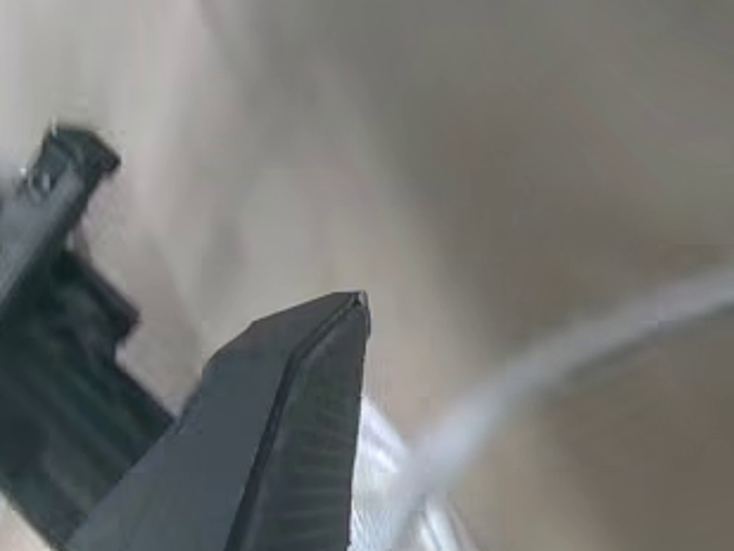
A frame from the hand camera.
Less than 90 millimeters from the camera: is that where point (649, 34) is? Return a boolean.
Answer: false
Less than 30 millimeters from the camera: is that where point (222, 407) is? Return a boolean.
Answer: false
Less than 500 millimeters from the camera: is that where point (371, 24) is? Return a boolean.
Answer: true
